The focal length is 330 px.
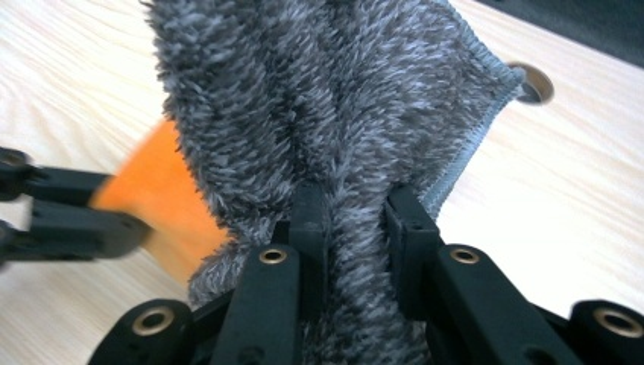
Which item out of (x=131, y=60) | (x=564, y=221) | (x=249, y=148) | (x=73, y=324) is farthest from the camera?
(x=131, y=60)

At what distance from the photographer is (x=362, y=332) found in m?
0.079

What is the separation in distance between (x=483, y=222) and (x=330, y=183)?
0.177m

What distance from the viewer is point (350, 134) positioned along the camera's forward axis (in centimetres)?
9.3

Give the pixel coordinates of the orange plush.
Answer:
(163, 199)

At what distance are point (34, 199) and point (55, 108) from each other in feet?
0.603

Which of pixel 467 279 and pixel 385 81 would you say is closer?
pixel 467 279

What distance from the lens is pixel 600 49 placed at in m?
1.216

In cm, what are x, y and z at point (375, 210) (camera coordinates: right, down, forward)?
(1.4, 0.8, 8.8)

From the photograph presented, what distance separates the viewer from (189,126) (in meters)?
0.078

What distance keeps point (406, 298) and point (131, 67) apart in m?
0.296

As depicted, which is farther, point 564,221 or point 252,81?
point 564,221

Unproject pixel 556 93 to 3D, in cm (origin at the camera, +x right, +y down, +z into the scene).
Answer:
(20.7, -7.8, 28.9)

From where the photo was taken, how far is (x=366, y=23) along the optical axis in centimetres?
9.1

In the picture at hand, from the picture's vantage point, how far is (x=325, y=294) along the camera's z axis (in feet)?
0.260

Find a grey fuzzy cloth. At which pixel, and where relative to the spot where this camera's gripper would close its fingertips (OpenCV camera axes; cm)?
(319, 92), offset (-0.9, -3.0, -2.6)

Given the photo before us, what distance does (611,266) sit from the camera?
0.219 m

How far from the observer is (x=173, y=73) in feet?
0.242
